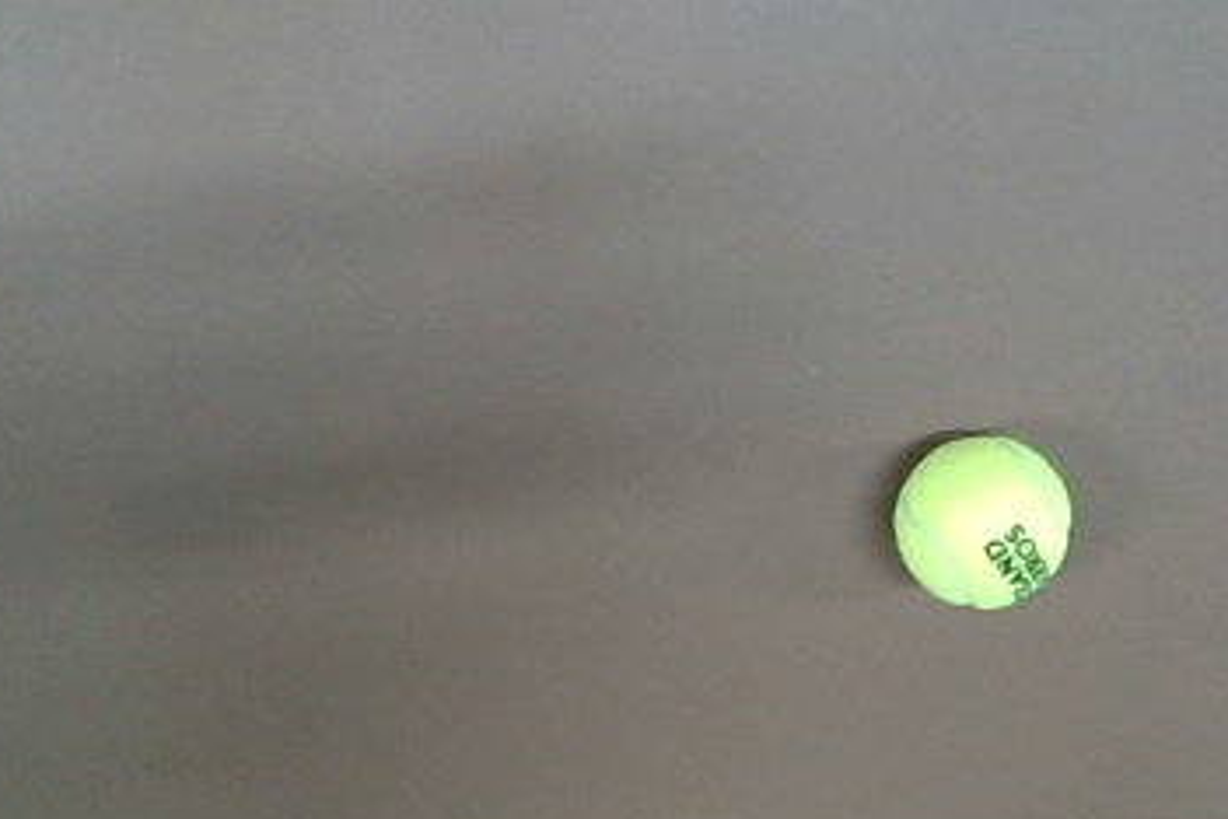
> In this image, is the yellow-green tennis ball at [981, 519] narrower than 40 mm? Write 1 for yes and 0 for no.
0
